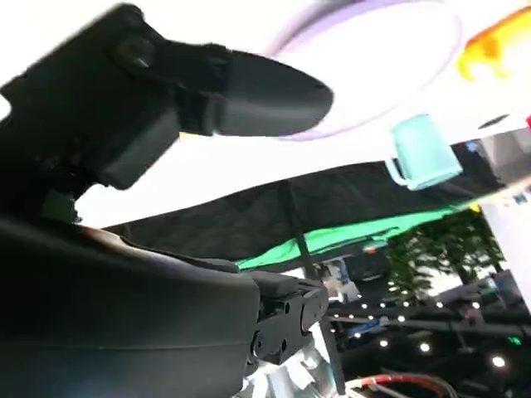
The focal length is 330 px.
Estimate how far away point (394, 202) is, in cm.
97.6
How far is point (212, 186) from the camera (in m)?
0.530
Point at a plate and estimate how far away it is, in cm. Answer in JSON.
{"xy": [373, 58], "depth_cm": 29.4}
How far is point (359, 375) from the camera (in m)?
4.894
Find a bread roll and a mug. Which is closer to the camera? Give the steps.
Bread roll: pixel (498, 50), depth ≈ 30.5 cm
Mug: pixel (422, 152), depth ≈ 46.6 cm
Compare the depths: 30.5 < 46.6
Closer to the camera: bread roll
